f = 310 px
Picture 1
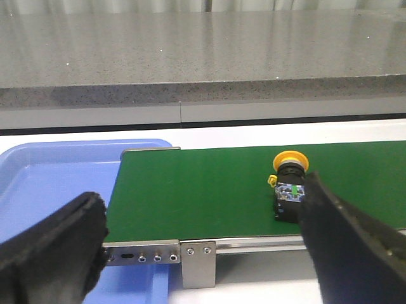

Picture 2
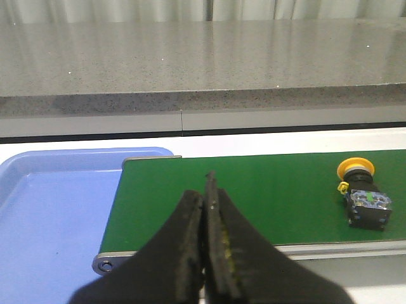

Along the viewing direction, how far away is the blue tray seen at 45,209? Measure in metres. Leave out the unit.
0.418
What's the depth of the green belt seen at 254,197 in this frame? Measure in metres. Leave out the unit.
0.348
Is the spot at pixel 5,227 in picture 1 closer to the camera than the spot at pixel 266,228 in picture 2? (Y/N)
N
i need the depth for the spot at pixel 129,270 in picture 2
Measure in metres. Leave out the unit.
0.063
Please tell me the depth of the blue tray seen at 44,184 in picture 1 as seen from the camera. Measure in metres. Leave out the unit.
0.448
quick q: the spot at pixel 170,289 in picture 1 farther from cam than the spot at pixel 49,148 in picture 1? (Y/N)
N
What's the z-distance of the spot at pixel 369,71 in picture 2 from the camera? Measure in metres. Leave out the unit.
0.636
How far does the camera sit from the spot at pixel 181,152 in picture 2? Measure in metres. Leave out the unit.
0.540
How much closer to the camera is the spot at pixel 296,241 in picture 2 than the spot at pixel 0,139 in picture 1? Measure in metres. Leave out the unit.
0.246
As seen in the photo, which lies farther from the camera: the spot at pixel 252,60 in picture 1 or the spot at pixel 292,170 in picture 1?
spot at pixel 252,60 in picture 1
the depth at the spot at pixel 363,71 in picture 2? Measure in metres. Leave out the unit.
0.634
